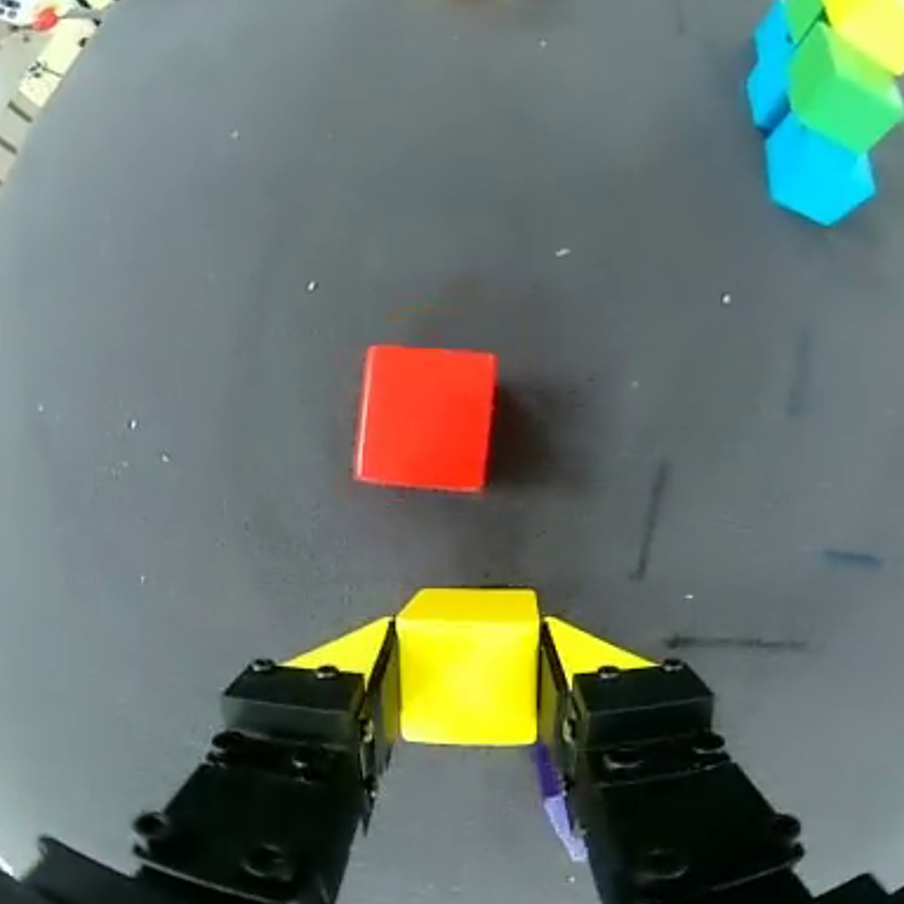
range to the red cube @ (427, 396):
11.0 centimetres
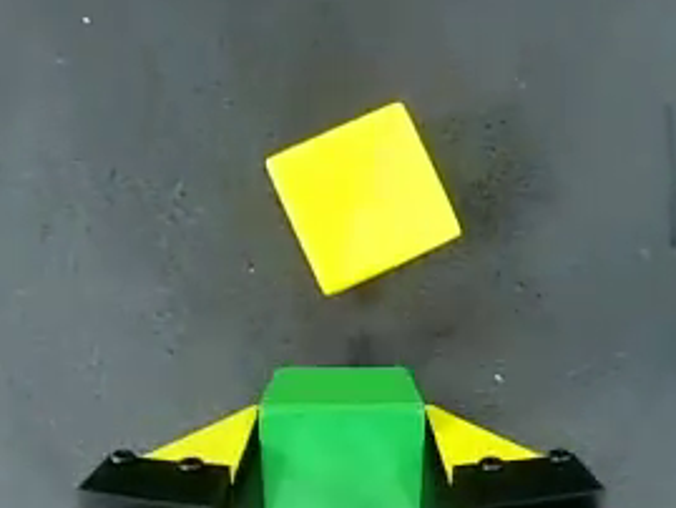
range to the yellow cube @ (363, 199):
10.1 centimetres
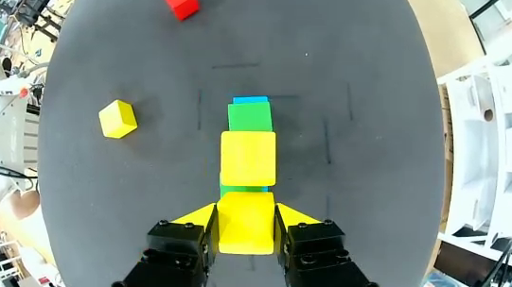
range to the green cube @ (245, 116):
14.1 centimetres
